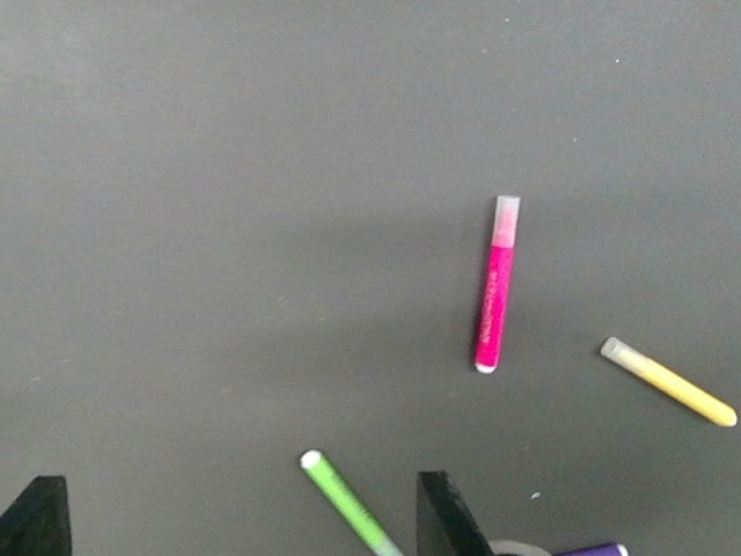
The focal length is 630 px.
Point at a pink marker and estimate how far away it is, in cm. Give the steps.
Pixel: (495, 284)
Opposite edges: (484, 373), (510, 197)
Size in the image = √((510 − 484)² + (373 − 197)²) = 178 px
Physical size ≈ 13.1 cm
Depth = focal length × physical size / size in the image = 630 × 13.1 / 178 = 46.4 cm
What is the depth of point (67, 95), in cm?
40.9
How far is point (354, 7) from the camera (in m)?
0.406
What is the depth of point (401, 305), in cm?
46.5
